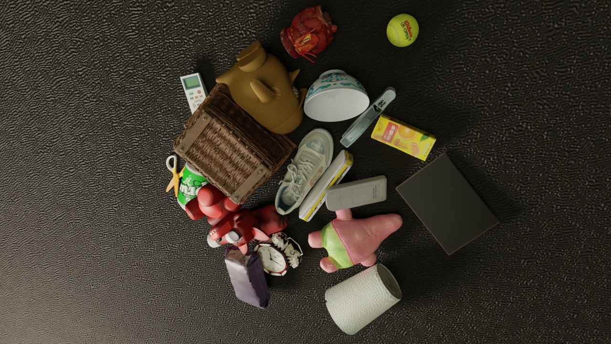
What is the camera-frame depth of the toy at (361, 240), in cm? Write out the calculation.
Opposite edges: (307, 239), (402, 225)
Physical size parallel to the image plane ~ 24.1 cm
Size in pixels = sqrt((402 - 307)**2 + (239 - 225)**2) = 96 px
Focal length ~ 440 px
Depth = focal length * physical size / size in pixels = 440 * 24.1 / 96 = 110.5 cm
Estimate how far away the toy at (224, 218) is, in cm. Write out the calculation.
Opposite edges: (199, 188), (246, 252)
Physical size parallel to the image plane ~ 19.5 cm
Size in pixels = sqrt((246 - 199)**2 + (252 - 188)**2) = 79 px
Depth = focal length * physical size / size in pixels = 440 * 19.5 / 79 = 108.6 cm
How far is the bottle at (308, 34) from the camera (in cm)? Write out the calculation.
Opposite edges: (328, 13), (289, 55)
Physical size parallel to the image plane ~ 12.2 cm
Size in pixels = sqrt((328 - 289)**2 + (55 - 13)**2) = 57 px
Depth = focal length * physical size / size in pixels = 440 * 12.2 / 57 = 94.2 cm
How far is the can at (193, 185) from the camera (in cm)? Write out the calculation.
Opposite edges: (202, 174), (177, 203)
Physical size parallel to the image plane ~ 9.8 cm
Size in pixels = sqrt((202 - 177)**2 + (203 - 174)**2) = 38 px
Depth = focal length * physical size / size in pixels = 440 * 9.8 / 38 = 113.5 cm
